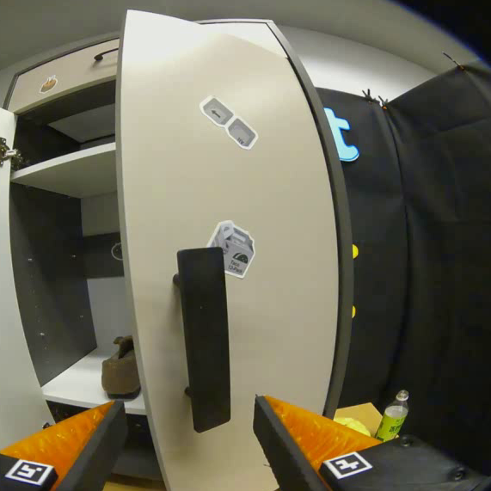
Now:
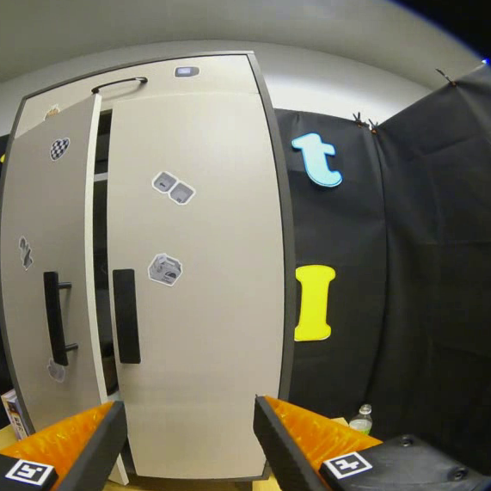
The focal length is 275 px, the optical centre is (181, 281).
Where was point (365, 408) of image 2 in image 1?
[402, 394]
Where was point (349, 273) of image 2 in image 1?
[371, 251]
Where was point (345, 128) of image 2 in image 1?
[356, 104]
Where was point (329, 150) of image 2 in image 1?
[344, 125]
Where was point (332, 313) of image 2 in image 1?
[357, 292]
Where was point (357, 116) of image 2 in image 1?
[367, 92]
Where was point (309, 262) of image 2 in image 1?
hidden
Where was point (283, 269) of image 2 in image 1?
[337, 242]
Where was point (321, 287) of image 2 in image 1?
hidden
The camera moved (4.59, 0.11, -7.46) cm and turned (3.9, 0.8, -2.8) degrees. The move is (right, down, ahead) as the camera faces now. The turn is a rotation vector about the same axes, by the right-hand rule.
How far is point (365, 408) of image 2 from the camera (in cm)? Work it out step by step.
Match in image 1: (402, 394)
Lens distortion: too large to triangulate
Depth ≈ 50.7 cm
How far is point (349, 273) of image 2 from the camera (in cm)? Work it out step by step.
Match in image 1: (371, 251)
Lens distortion: too large to triangulate
Depth ≈ 96.8 cm
